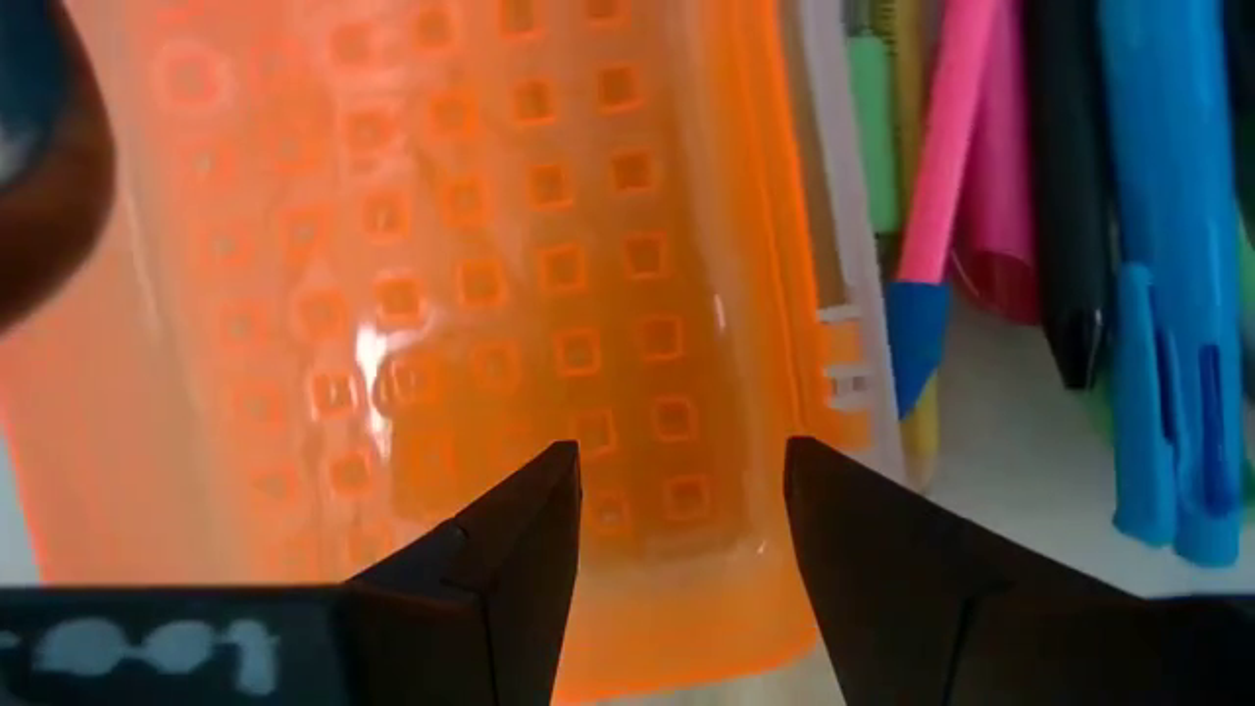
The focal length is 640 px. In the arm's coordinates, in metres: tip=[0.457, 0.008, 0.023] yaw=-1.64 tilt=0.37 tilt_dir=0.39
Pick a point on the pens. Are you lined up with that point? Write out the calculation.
Pens: at (1099, 257)
Where the gripper would land: (699, 450)
Offset right in the image ≈ 0.071 m
Offset up in the image ≈ 0.037 m
Image right, in the arm's axes = (cos(yaw), sin(yaw)) = (cos(-1.64), sin(-1.64)) = (-0.069, -0.998)
Image up, in the arm's axes = (-sin(yaw), cos(yaw)) = (0.998, -0.069)
Move = offset right * image right + offset up * image up = 0.071 * (-0.069, -0.998) + 0.037 * (0.998, -0.069) = (0.032, -0.073) m
Goal = tip + move = (0.457, 0.008) + (0.032, -0.073) = (0.489, -0.065) m
Length of the move = sqrt(0.032^2 + (-0.073)^2) = 0.080 m
Lined up (within 0.02 m)? 0.080 >= 0.02, so no
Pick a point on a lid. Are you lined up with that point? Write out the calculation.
Lid: at (473, 295)
Where the gripper would land: (699, 450)
Offset right in the image ≈ -0.047 m
Offset up in the image ≈ 0.033 m
Image right, in the arm's axes = (cos(yaw), sin(yaw)) = (cos(-1.64), sin(-1.64)) = (-0.069, -0.998)
Image up, in the arm's axes = (-sin(yaw), cos(yaw)) = (0.998, -0.069)
Move = offset right * image right + offset up * image up = -0.047 * (-0.069, -0.998) + 0.033 * (0.998, -0.069) = (0.036, 0.045) m
Goal = tip + move = (0.457, 0.008) + (0.036, 0.045) = (0.493, 0.053) m
Length of the move = sqrt(0.036^2 + 0.045^2) = 0.058 m
Lined up (within 0.02 m)? 0.058 >= 0.02, so no
